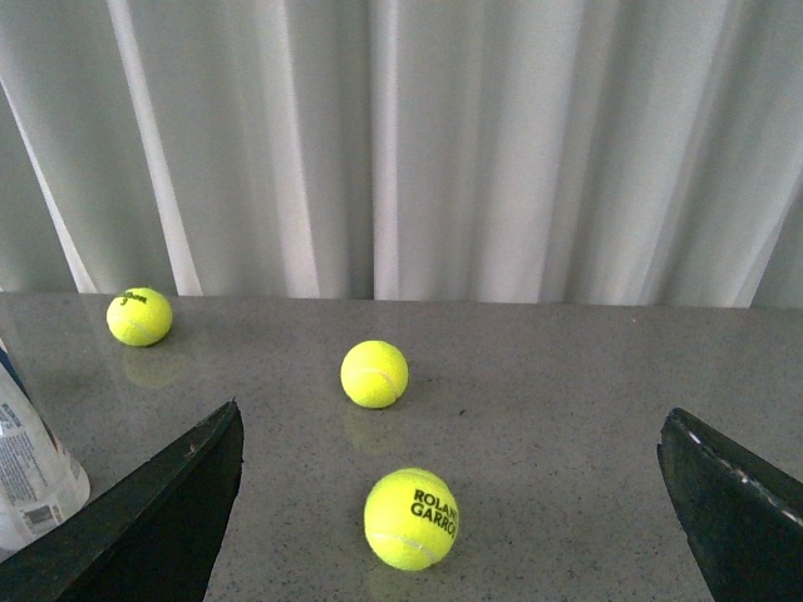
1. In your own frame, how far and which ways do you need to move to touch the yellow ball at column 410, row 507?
left by 0.1 inches / down by 8.4 inches / forward by 5.7 inches
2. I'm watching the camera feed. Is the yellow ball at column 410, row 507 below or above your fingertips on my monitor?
below
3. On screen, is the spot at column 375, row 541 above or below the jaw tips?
below
